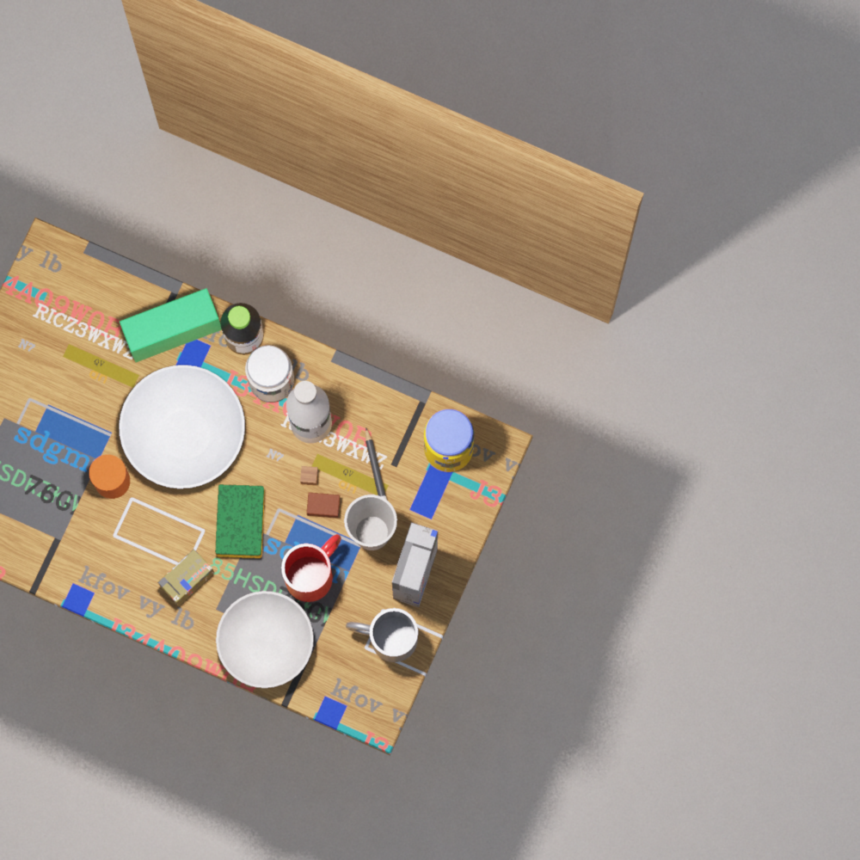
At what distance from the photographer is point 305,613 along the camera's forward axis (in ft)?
15.03

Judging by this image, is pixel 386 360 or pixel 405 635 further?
pixel 386 360

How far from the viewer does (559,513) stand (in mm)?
5269

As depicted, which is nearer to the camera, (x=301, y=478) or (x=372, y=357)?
(x=301, y=478)

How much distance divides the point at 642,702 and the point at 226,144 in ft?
3.72

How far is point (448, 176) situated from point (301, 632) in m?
0.75

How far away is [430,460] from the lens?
462.8cm

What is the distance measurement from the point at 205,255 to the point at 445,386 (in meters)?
0.46

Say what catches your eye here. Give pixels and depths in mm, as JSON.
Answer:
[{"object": "bowl", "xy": [264, 639], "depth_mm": 4611}, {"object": "jar", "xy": [448, 440], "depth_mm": 4535}]

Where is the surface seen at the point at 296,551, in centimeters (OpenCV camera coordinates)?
(-18.9, 17.2, 456.0)

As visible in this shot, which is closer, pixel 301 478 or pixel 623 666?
pixel 301 478

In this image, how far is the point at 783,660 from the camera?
5.22 m

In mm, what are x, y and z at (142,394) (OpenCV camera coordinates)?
(-413, -51, 4637)

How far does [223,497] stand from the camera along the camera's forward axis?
4.62 metres

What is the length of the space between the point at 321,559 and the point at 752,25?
1371mm

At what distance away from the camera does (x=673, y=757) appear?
519.6cm

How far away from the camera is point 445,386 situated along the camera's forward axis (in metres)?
5.31

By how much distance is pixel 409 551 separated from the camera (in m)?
4.46
